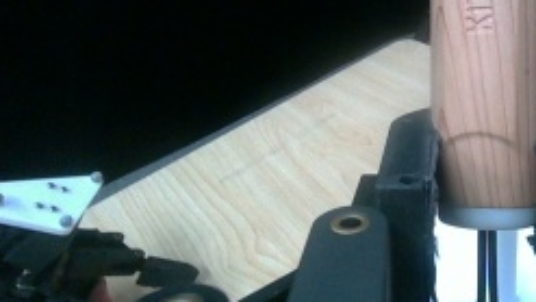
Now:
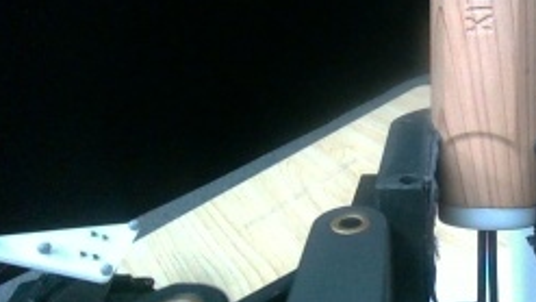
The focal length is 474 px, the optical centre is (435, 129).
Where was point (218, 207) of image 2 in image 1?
[191, 163]
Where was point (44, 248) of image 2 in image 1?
out of view
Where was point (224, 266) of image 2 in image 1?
[199, 220]
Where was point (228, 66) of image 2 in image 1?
[202, 22]
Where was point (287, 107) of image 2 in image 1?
[266, 66]
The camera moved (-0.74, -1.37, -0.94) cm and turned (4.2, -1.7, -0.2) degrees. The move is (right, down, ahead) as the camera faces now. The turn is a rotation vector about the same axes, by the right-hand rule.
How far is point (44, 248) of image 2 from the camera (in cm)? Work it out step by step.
Match in image 1: out of view, so can't triangulate
Depth ≈ 28.0 cm
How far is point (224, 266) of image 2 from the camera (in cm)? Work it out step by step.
Match in image 1: (199, 220)
Lens distortion: small
With the camera's turn undone = (199, 220) rotated by (-4.2, 1.7, 0.2) degrees = (212, 254)
Shift in x = 212 - 224 = -12 px
Pixels from centre = 212 - 435 = -223 px
Depth = (focal length · move right - pixels from centre · move ahead) / shift = (474 · (-0.74) - (-223) · (-0.94)) / (-12) = (-350.76 - 209.62) / (-12) = -560.38 / (-12) = 46.7 cm
